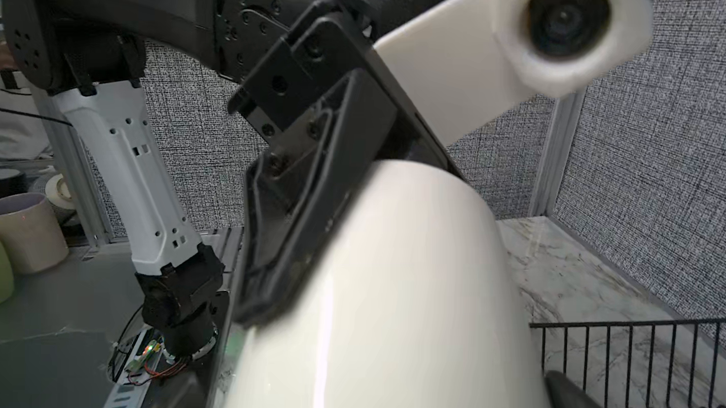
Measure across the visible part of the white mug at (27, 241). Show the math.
Actual span ≈ 13.8 cm
Edge pixels: (8, 196), (39, 270)
Span in pixels = √((39 - 8)² + (270 - 196)²) = 80 px
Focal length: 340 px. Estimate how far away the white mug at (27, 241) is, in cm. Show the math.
Distance = focal length · actual span / span in pixels = 340 · 13.8 / 80 = 58.6 cm
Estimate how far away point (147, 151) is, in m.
0.369
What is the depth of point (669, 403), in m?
0.429
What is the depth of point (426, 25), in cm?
11.6
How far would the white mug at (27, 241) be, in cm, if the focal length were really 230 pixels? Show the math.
Distance = focal length · actual span / span in pixels = 230 · 13.8 / 80 = 39.7 cm
